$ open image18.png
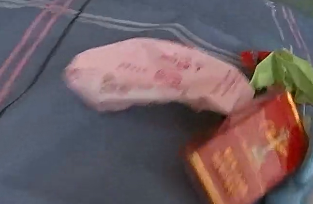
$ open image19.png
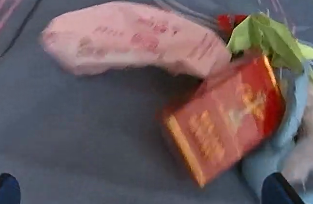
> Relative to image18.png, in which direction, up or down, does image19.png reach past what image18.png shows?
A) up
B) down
B) down
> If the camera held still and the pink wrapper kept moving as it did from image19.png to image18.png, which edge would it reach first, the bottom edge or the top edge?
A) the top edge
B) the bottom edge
B) the bottom edge
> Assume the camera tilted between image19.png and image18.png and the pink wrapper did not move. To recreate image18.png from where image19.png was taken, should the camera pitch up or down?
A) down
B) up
B) up
